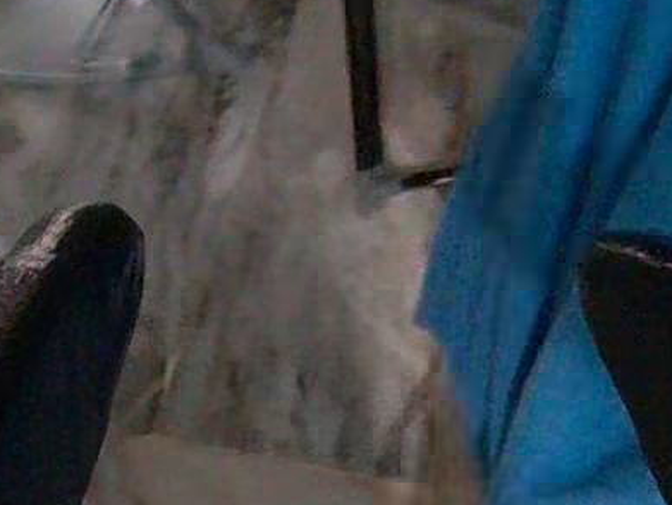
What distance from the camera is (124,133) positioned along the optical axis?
1.005 metres

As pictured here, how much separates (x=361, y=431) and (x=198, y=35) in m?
0.572

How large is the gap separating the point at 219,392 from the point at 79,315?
740mm

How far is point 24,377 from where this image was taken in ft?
0.209

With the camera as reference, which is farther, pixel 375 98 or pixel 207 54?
pixel 207 54

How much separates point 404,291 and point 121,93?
0.537m

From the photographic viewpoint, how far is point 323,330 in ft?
2.738

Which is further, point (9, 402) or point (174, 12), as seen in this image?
point (174, 12)

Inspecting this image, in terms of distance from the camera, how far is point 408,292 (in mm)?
861

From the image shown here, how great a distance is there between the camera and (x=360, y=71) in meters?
0.804

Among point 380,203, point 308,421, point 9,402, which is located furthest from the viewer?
point 380,203

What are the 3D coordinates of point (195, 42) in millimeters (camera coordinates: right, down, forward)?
(-197, -294, 959)

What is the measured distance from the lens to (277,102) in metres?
1.041

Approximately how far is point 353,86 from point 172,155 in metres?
0.307

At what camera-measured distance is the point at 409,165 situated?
0.969 m

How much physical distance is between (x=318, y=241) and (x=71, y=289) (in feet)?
2.716

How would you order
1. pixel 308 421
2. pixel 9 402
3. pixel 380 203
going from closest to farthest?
pixel 9 402, pixel 308 421, pixel 380 203

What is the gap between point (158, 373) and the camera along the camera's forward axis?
0.805m

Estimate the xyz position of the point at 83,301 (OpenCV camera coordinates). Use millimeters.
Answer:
(-28, 5, 77)

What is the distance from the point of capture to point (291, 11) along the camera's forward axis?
1.162 meters

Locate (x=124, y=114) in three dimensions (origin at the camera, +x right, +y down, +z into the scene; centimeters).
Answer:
(-31.5, -20.6, 102.7)

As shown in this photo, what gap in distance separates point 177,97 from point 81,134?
0.497 feet

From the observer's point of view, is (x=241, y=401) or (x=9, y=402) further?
(x=241, y=401)
